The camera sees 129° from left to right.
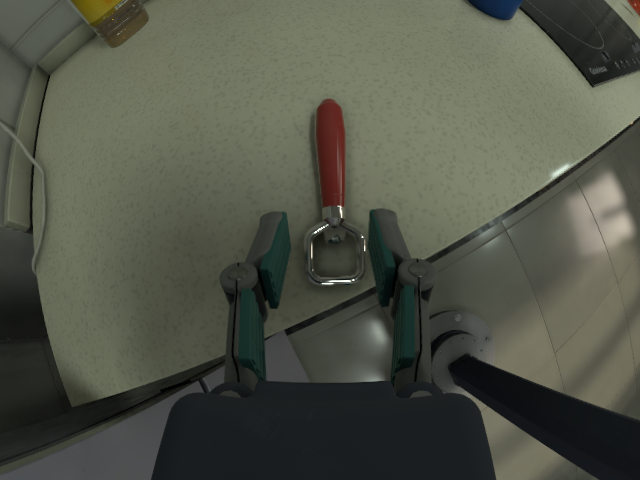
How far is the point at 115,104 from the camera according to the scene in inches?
9.62

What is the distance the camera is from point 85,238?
21.3 centimetres

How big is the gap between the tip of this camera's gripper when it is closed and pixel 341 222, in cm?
5.6

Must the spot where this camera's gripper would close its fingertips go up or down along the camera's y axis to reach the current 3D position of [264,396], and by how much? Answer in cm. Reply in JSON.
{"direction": "down", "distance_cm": 3.2}

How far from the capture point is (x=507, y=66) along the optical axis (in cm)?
22.4

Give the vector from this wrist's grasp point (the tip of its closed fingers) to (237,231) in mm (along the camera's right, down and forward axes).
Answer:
(-65, -9, 68)

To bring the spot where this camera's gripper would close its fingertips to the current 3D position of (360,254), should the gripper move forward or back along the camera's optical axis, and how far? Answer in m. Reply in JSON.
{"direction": "forward", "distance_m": 0.052}

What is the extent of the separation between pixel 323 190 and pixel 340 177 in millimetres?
15

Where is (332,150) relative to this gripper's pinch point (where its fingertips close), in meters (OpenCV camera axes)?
(0.004, -0.065, 0.053)

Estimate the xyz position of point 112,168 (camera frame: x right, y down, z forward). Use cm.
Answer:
(-20.9, -7.2, 22.6)

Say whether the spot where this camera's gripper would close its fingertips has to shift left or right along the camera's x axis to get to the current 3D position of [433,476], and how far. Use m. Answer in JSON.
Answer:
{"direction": "right", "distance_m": 0.016}

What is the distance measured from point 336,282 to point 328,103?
0.428 feet

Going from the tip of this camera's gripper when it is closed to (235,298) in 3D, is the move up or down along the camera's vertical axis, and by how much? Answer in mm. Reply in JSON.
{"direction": "down", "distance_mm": 17}

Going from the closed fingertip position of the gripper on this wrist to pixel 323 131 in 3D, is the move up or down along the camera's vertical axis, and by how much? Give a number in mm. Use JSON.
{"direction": "up", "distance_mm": 80}

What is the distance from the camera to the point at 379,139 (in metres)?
0.21

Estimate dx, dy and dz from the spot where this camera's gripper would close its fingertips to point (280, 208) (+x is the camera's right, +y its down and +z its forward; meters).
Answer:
(-0.033, -0.026, 0.069)

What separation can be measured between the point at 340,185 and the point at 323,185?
12 mm

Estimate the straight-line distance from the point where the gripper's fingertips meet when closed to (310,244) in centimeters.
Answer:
5.1

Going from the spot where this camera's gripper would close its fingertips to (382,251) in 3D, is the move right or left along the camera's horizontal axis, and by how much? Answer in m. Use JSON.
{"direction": "right", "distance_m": 0.021}

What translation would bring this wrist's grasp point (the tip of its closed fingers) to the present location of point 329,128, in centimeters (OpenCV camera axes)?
(0.3, -8.2, 5.4)
